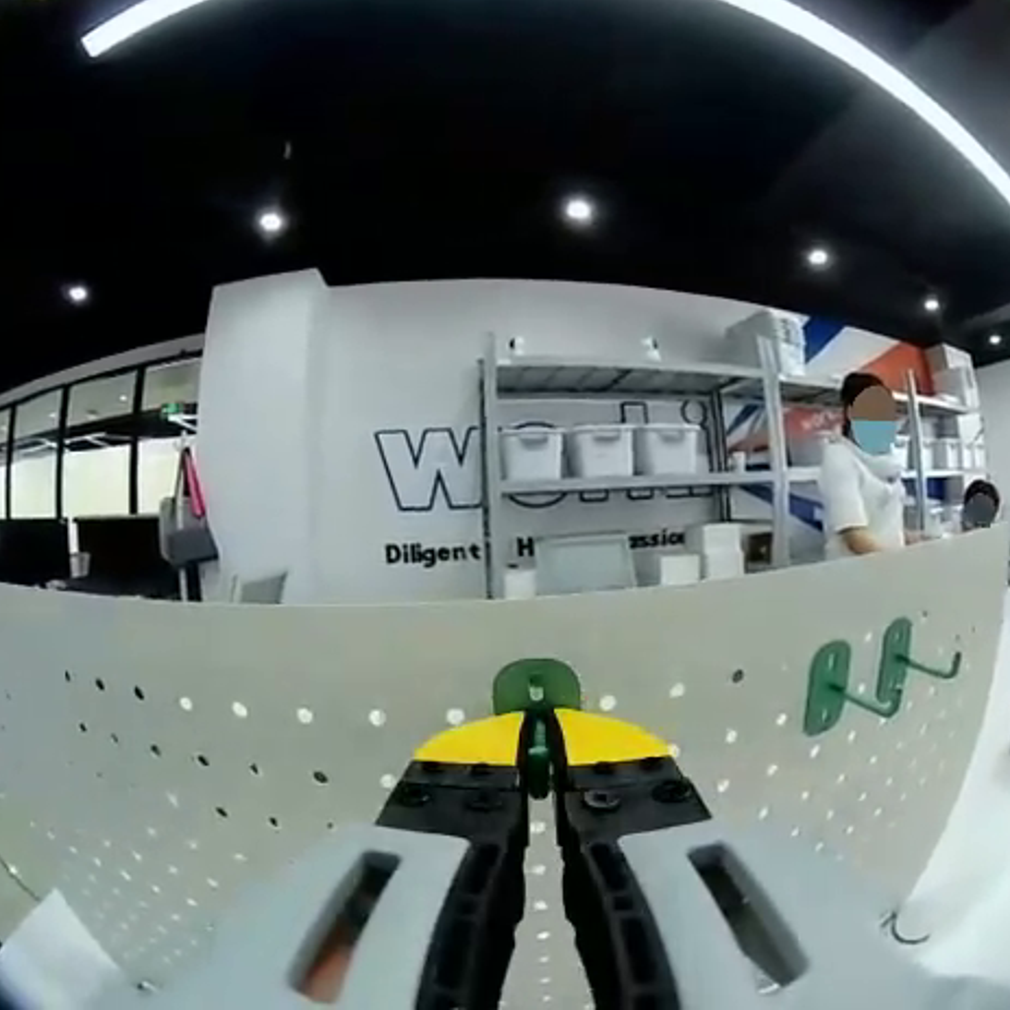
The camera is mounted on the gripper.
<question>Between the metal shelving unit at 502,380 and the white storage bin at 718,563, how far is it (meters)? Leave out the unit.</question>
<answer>1.424</answer>
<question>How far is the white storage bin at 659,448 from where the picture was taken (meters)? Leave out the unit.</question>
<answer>2.097</answer>
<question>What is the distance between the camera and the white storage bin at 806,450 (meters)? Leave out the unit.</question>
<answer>2.635</answer>
